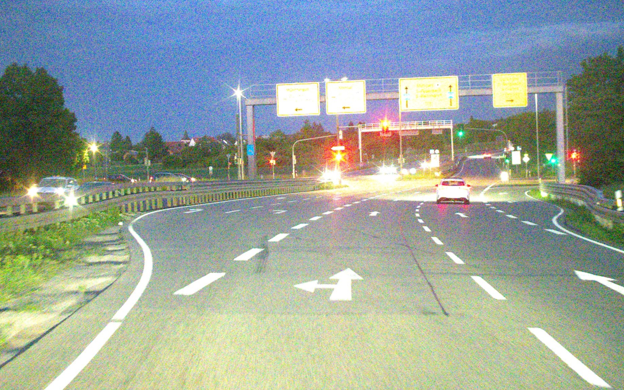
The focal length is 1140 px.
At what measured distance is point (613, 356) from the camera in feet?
32.1

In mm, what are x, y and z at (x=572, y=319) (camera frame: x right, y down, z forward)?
(2809, 1333, 12328)

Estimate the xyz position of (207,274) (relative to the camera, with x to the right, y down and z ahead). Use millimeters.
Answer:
(-1604, 1203, 17453)

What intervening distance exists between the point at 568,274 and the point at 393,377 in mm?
9909

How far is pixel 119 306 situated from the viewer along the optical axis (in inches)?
515

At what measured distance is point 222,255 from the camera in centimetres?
2157

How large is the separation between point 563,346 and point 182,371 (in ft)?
11.7

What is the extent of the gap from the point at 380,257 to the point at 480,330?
984 cm

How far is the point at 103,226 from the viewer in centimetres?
3225

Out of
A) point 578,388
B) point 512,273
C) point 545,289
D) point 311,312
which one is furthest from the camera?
point 512,273

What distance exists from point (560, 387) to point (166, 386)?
2815 millimetres

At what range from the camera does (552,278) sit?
17181mm

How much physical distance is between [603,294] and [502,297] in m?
1.46

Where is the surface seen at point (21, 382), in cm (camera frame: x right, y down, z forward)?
(-212, 136, 834)

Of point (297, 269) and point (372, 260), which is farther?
point (372, 260)

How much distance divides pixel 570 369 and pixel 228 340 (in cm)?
321

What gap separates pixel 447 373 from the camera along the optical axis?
8.77 meters

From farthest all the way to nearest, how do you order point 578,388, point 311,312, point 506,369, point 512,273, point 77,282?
point 512,273 → point 77,282 → point 311,312 → point 506,369 → point 578,388

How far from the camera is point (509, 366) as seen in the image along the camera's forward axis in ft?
30.0

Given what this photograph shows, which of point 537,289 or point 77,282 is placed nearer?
point 537,289

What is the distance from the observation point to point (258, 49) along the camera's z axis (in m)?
79.8

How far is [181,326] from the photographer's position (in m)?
11.4

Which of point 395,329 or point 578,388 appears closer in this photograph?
point 578,388
